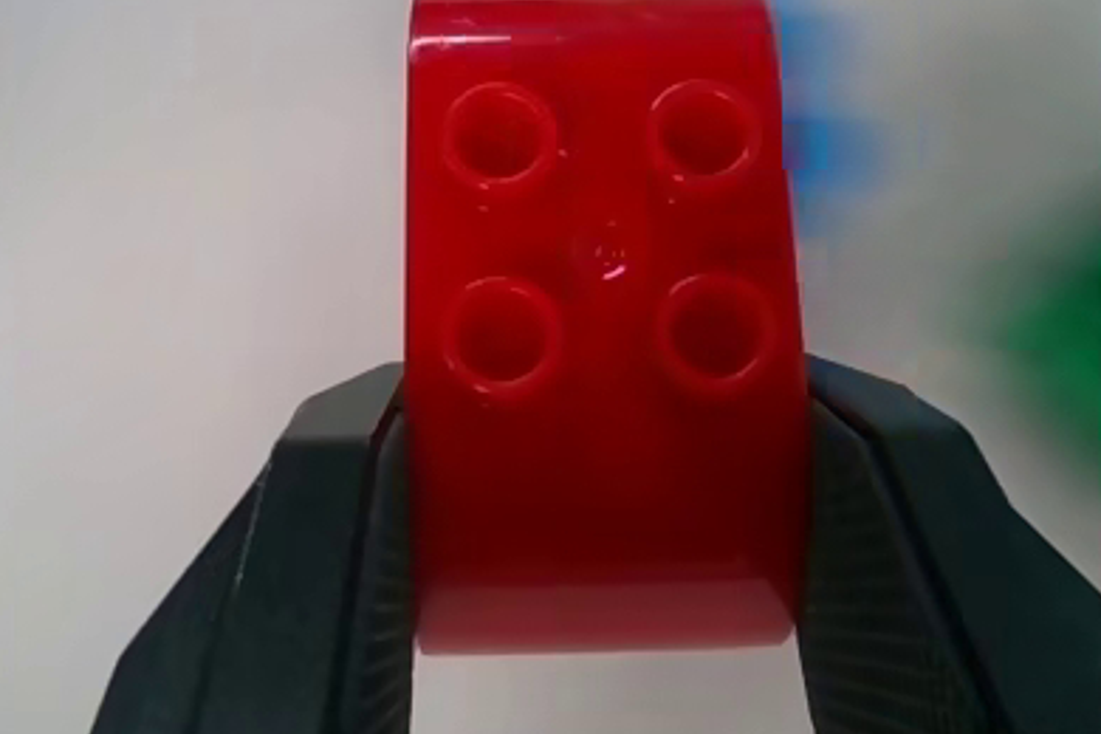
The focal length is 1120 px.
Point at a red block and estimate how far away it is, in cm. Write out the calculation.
Location: (611, 368)
Opposite edges: (406, 321), (801, 313)
Span in the image = √((801 − 406)² + (321 − 313)²) = 395 px
Real span ≈ 3.0 cm
Depth = focal length × real span / span in the image = 1120 × 3.0 / 395 = 8.5 cm
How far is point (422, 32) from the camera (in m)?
0.09
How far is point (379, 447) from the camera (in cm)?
7.7
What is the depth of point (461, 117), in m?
0.09
